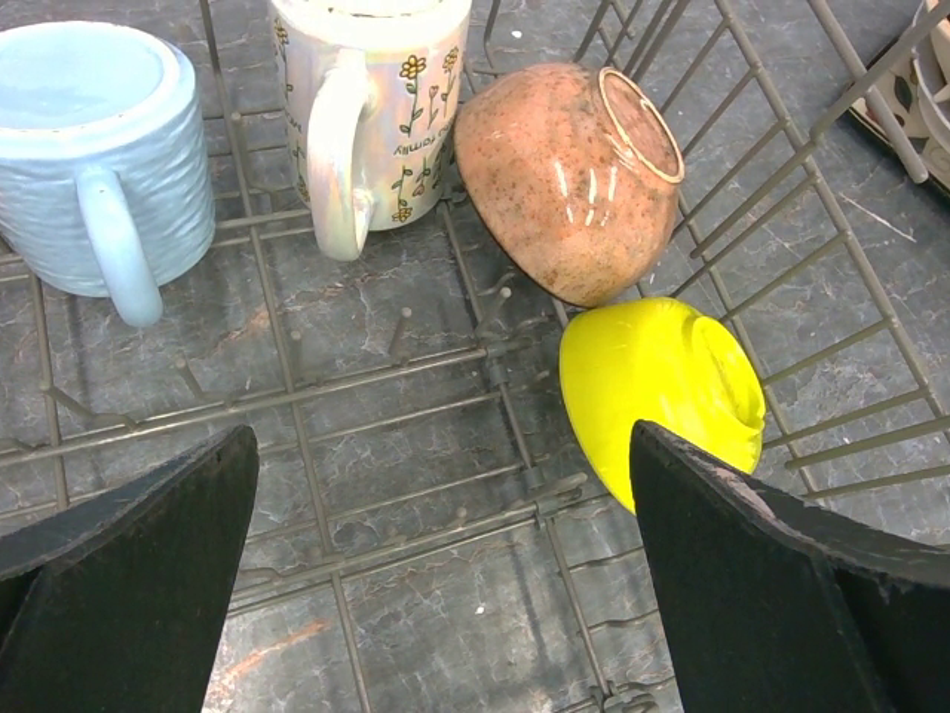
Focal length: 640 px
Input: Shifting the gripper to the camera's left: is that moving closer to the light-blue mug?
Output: yes
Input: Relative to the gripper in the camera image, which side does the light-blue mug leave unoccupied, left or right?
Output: right
